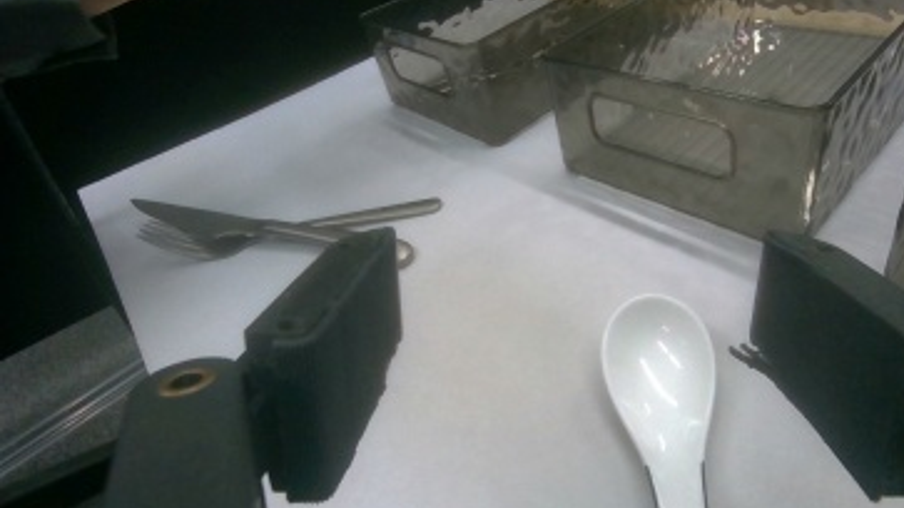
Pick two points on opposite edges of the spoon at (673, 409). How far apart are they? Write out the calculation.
True size ≈ 3.3 cm
Edges: (618, 409), (710, 409)
Apparent size = 710 - 618 = 92 px
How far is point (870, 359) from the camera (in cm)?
7.2
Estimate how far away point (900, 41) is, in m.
0.25
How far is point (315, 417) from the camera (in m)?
0.07
